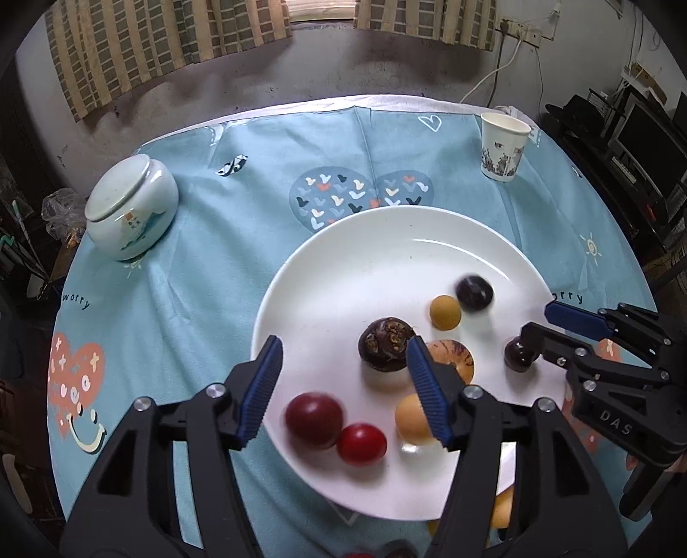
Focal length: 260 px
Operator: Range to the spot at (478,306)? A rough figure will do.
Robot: 8 inches.
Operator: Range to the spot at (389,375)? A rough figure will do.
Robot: 7 inches.
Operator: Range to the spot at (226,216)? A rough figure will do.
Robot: 11 inches.
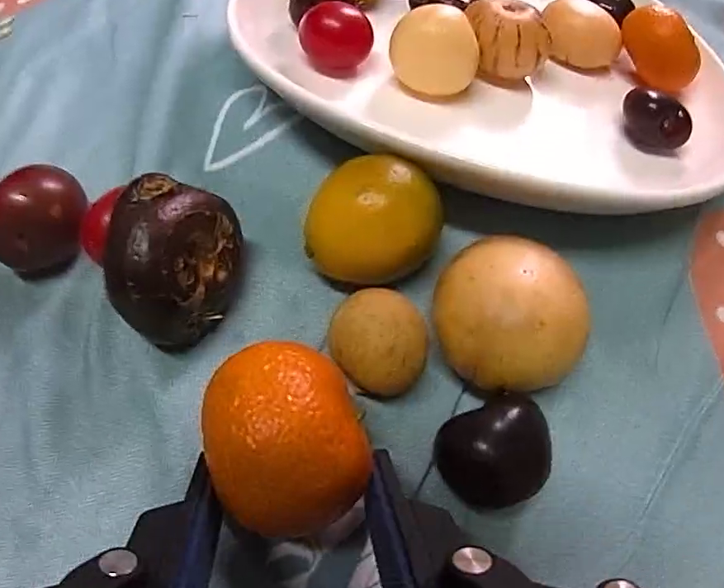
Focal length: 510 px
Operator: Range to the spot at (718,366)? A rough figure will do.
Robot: 6 inches.
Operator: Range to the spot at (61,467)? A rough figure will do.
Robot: 5 inches.
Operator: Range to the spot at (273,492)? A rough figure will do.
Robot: 4 inches.
